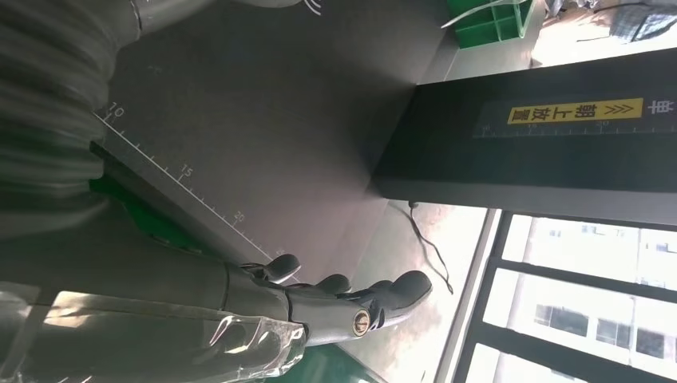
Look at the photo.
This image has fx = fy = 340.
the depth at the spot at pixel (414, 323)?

21.2 inches from the camera.

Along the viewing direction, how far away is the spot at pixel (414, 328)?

Somewhere near 21.3 inches.

